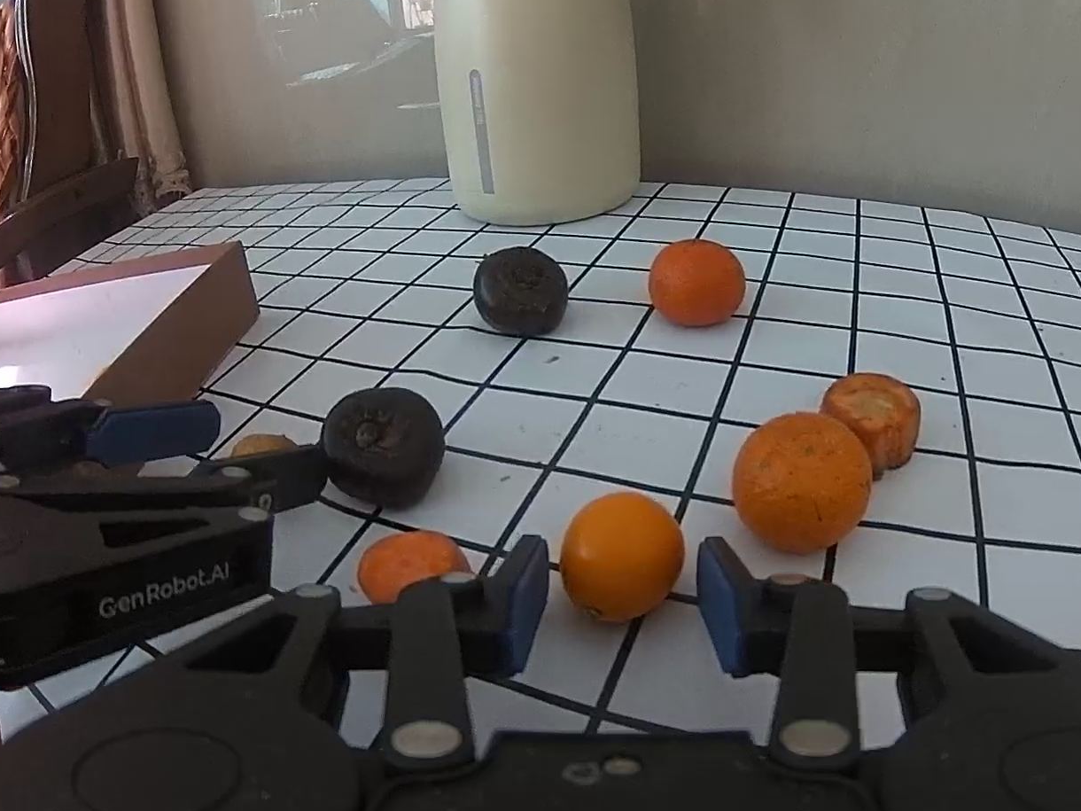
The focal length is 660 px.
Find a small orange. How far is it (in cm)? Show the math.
Position in the image: (696, 278)
Opposite edges: (649, 282), (745, 282)
Apparent size = 745 - 649 = 96 px
True size ~ 4.2 cm
Distance = focal length * true size / apparent size = 660 * 4.2 / 96 = 28.9 cm
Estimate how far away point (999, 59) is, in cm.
36.4
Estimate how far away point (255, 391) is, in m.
0.270
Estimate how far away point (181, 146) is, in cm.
65.0
